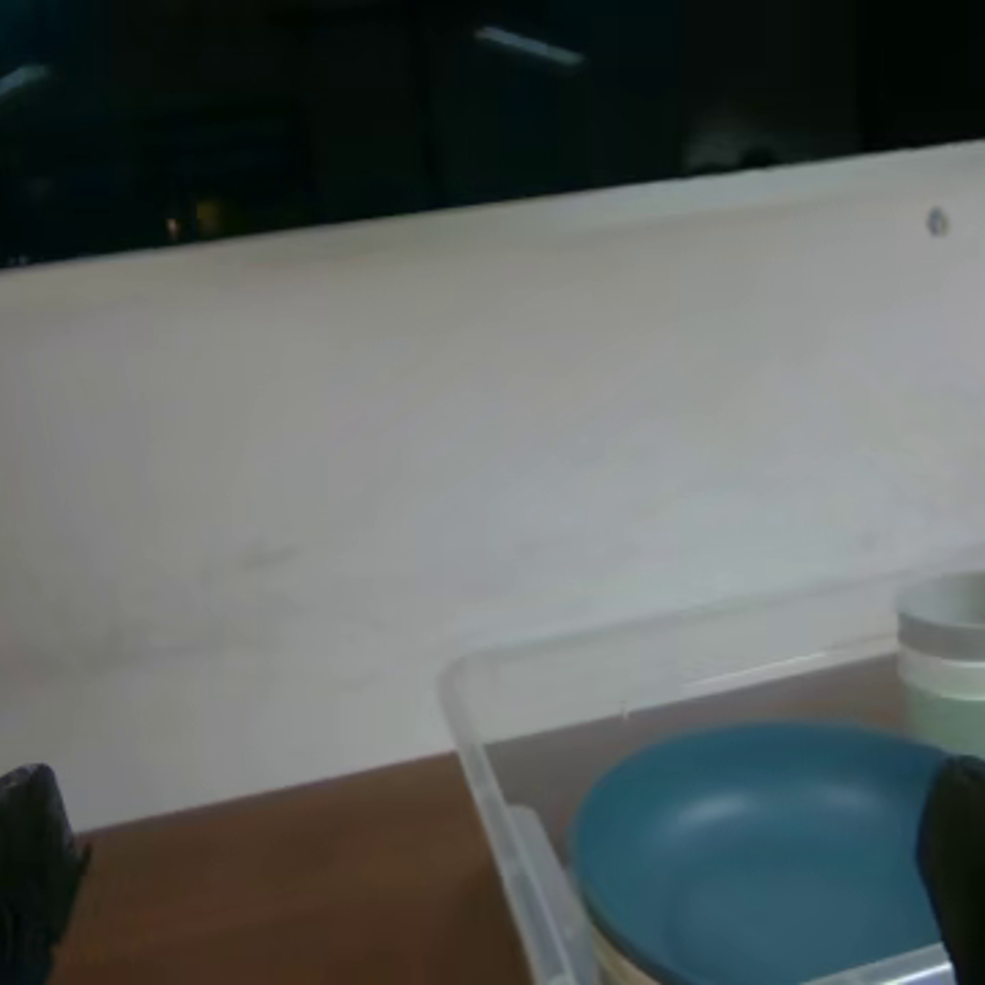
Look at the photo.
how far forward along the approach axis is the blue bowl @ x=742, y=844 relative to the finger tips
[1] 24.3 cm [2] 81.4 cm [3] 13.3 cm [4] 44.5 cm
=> [1]
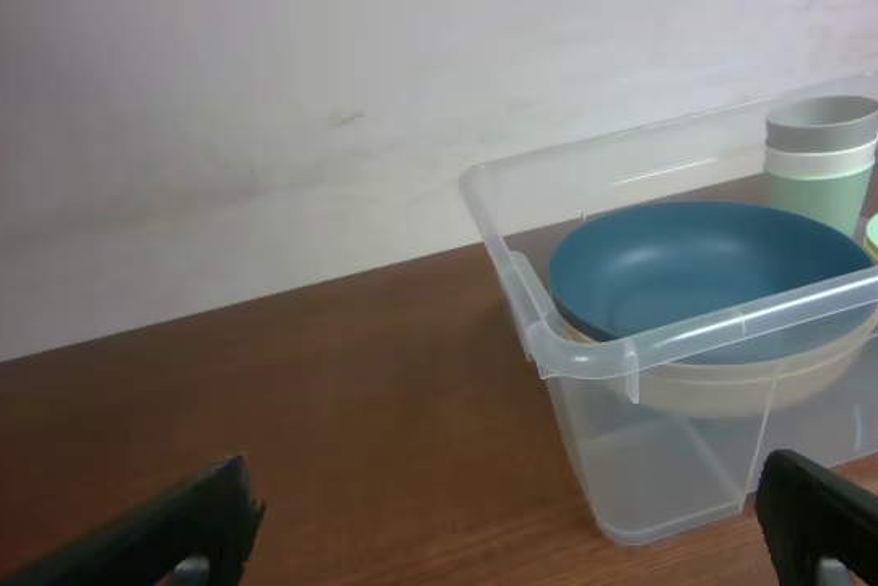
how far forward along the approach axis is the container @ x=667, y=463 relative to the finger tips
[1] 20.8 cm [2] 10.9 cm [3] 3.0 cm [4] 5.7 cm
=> [2]
